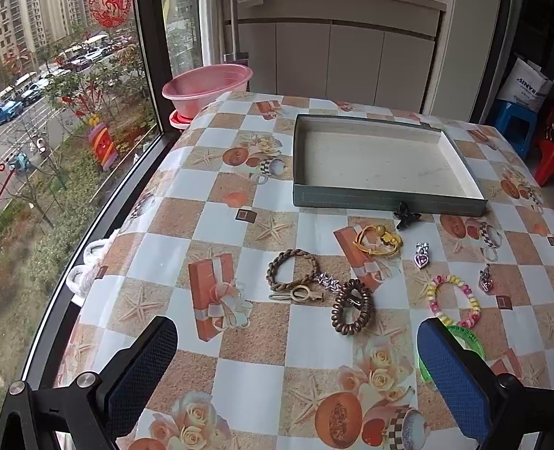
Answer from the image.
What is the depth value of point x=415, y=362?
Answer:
About 9.1 inches.
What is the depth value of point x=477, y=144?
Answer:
About 19.9 inches.
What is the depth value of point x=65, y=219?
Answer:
About 30.3 inches.
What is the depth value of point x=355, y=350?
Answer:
About 9.7 inches.
